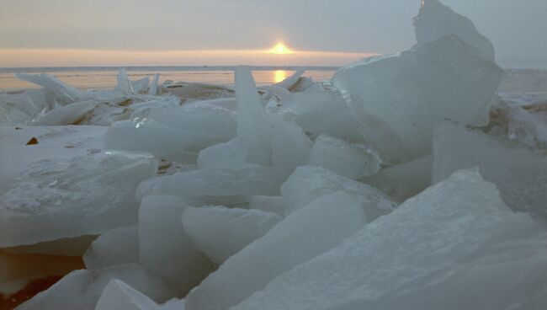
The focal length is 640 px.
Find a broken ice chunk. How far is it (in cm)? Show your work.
Position in the image: (418, 94)
Edges: (354, 113), (501, 69)
Size in pixels = √((501 - 354)² + (113 - 69)²) = 153 px
True size ≈ 64.8 cm
Distance = focal length · true size / size in pixels = 640 · 64.8 / 153 = 271.1 cm
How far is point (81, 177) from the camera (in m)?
2.948
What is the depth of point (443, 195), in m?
1.919
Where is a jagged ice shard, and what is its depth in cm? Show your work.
Position in the image: (252, 120)
Edges: (241, 66), (262, 164)
Size in pixels = √((262 - 241)² + (164 - 66)²) = 100 px
True size ≈ 45.2 cm
Distance = focal length · true size / size in pixels = 640 · 45.2 / 100 = 289.3 cm
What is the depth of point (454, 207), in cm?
187.3
